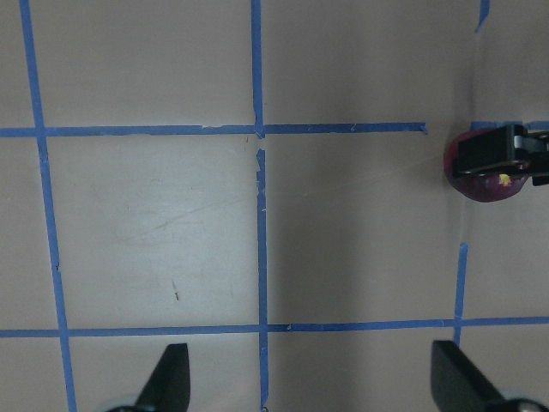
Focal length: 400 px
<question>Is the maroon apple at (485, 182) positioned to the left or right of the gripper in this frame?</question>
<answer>Right, that's it.</answer>
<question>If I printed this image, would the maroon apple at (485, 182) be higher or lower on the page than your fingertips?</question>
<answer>In the image, the maroon apple at (485, 182) appears higher than the fingertips.</answer>
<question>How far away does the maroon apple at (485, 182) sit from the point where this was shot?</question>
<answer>Maybe 15.3 inches.</answer>
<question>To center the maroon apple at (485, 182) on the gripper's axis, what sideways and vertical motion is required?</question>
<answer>Move the gripper 7.6 inches to the right and 2.3 inches up.</answer>
